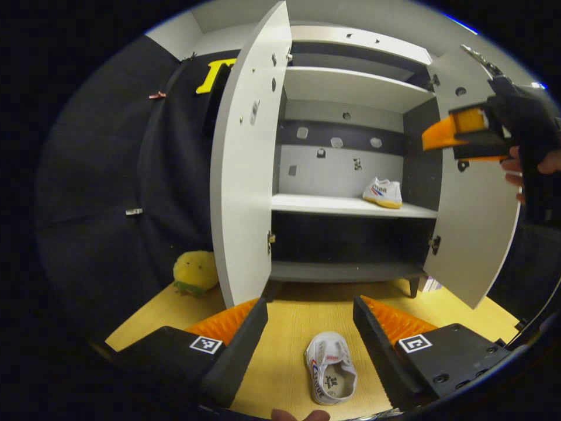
Q1. Is the spot at (361, 226) more than 37 centimetres from where the picture was taken?
A1. yes

Q2. How far does the camera sit from the spot at (323, 100), in centimeters? Number only.
A2. 60.2

Q3. Calculate the distance from the spot at (323, 100) to the spot at (188, 237). (in centimeters) Number only.
A3. 96.6

Q4. What's the depth to the spot at (164, 261), in centimeters? Number only.
A4. 87.4

Q5. Looking at this photo, is the spot at (433, 185) farther from the camera than the spot at (188, 237)?
A5. no

Q6. Please tell me the depth of the spot at (213, 270) as seen from the camera. (in centimeters) Number only.
A6. 59.7

